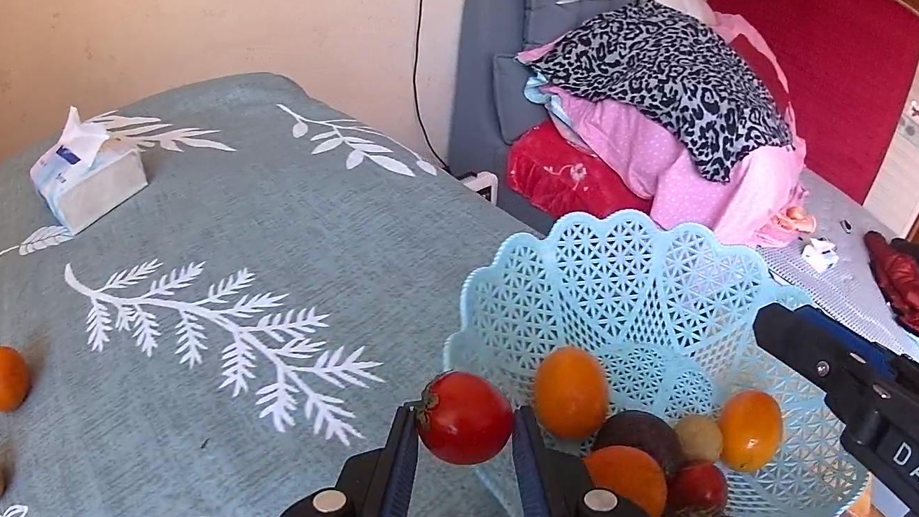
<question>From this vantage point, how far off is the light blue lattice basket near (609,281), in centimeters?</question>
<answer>25.0 centimeters</answer>
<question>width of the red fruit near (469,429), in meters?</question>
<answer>0.028 meters</answer>
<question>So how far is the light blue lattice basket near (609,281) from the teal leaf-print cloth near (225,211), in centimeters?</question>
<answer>28.4 centimeters</answer>
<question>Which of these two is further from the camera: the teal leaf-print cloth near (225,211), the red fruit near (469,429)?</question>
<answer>the teal leaf-print cloth</answer>
